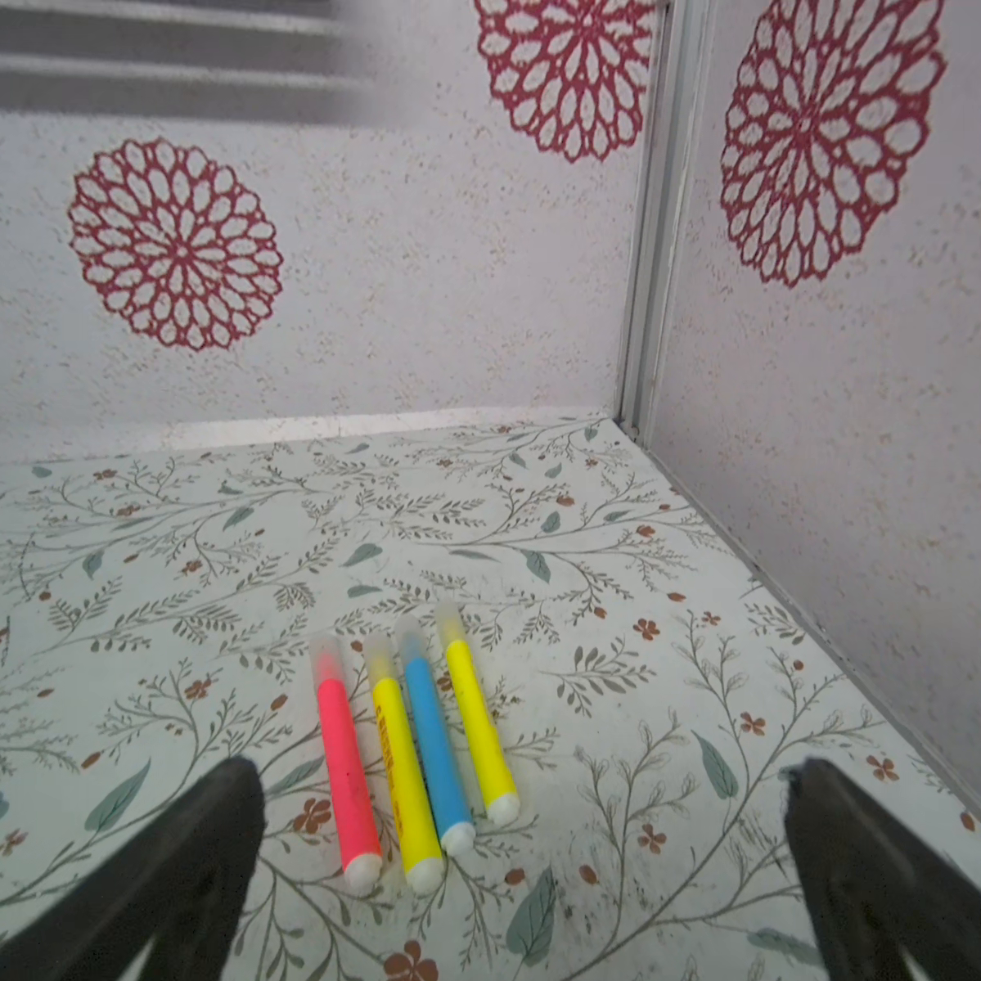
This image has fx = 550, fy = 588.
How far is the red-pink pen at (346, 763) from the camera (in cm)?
27.3
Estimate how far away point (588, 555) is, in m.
0.414
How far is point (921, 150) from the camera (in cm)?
31.9
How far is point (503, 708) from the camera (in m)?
0.300
